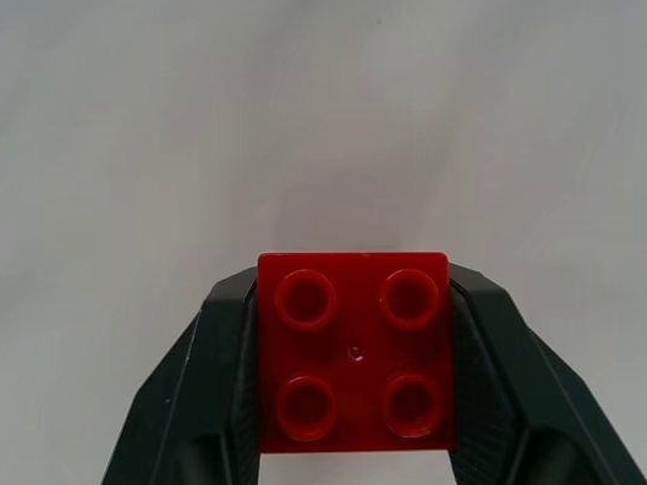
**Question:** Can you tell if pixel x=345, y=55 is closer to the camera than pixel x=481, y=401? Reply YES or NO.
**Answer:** NO

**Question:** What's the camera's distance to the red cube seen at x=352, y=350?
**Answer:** roughly 77 mm

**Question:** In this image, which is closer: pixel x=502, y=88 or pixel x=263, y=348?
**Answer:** pixel x=263, y=348

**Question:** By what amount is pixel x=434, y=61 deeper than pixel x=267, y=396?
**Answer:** roughly 52 mm

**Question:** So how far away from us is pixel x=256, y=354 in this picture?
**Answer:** roughly 76 mm

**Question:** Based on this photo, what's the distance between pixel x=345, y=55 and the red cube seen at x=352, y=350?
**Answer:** roughly 86 mm

